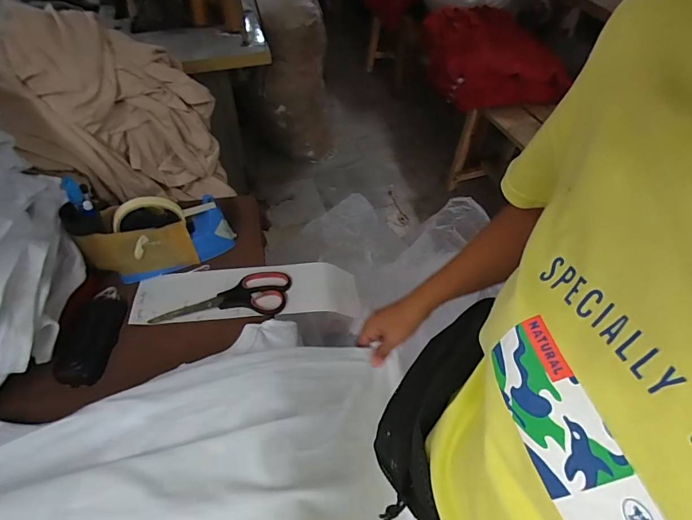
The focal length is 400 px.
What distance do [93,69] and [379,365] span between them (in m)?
0.604

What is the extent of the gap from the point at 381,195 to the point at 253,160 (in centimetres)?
61.5

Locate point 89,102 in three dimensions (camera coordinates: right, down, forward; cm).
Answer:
(-36.9, -22.7, 57.2)

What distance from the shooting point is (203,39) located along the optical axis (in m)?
1.299

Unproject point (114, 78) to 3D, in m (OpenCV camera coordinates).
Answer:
(-0.357, -0.280, 0.614)

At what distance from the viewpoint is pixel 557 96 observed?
1.539 meters

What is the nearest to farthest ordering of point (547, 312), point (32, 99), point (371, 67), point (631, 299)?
point (631, 299)
point (547, 312)
point (32, 99)
point (371, 67)

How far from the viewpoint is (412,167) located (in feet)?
6.886

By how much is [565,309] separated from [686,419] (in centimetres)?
6.5

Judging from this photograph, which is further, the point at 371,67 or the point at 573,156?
the point at 371,67

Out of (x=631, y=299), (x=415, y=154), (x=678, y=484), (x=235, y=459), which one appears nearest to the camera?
(x=678, y=484)

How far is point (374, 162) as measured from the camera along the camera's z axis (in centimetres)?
209.5

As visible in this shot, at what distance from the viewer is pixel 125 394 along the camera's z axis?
1.305 ft

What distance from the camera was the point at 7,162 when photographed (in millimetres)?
447

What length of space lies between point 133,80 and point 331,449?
620 millimetres

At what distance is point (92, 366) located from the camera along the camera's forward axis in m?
0.470

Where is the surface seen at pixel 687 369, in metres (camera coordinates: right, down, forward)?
(0.130, 0.042, 0.155)

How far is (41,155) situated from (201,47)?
0.916 m

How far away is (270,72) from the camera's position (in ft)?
5.115

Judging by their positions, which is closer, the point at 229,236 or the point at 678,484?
the point at 678,484

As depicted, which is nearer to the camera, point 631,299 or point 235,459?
point 631,299

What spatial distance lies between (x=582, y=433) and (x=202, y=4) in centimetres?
147.0

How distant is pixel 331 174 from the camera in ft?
6.576
